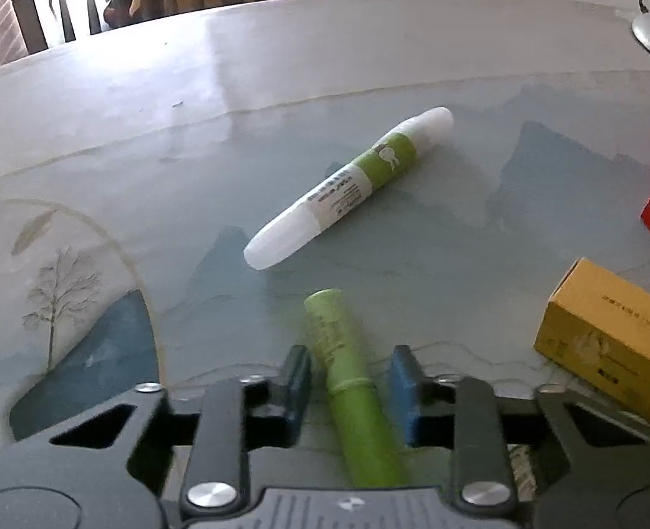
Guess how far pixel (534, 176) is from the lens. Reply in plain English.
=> The z-distance from the camera to pixel (534, 176) is 23.5 centimeters.
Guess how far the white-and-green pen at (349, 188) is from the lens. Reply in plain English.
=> The z-distance from the camera to the white-and-green pen at (349, 188) is 20.5 centimeters.
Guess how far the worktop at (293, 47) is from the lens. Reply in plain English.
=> The z-distance from the camera to the worktop at (293, 47) is 31.7 centimeters.
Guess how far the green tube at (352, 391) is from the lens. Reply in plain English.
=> The z-distance from the camera to the green tube at (352, 391) is 14.4 centimeters.
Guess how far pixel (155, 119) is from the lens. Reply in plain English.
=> The z-distance from the camera to pixel (155, 119) is 26.4 centimeters.
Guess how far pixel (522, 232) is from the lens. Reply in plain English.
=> The z-distance from the camera to pixel (522, 232) is 21.0 centimeters.
